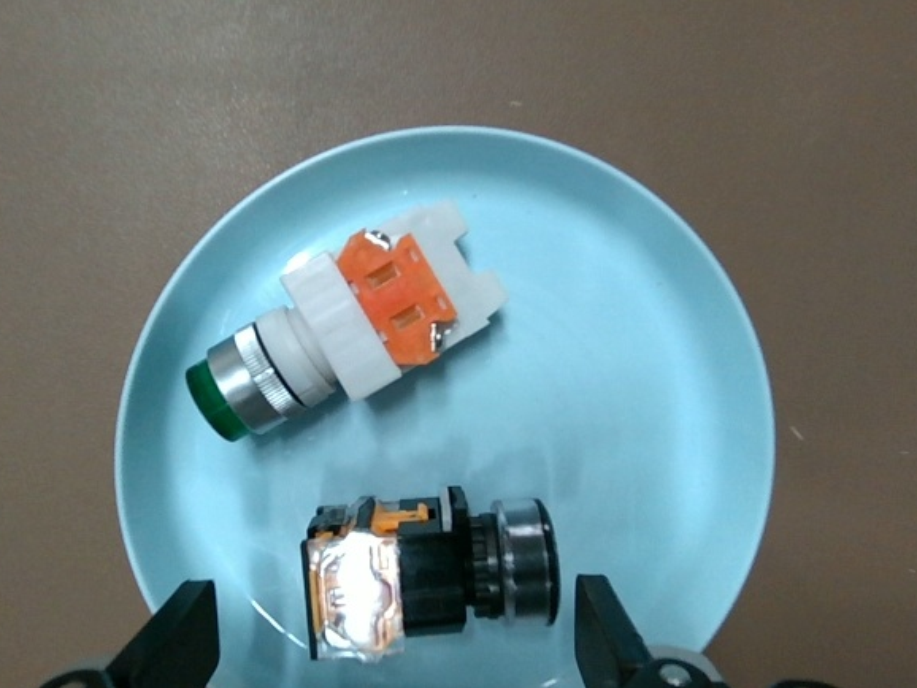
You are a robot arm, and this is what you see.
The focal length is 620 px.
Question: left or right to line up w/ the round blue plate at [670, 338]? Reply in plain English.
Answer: To line up with the round blue plate at [670, 338], the gripper must shift right.

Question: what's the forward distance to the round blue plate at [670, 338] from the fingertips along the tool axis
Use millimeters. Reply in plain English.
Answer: Projected onto the approach axis, the distance from the fingertips to the round blue plate at [670, 338] comes to 29 millimeters.

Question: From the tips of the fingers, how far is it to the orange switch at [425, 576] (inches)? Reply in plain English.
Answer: The orange switch at [425, 576] is located 0.5 inches from the end effector's fingertips.

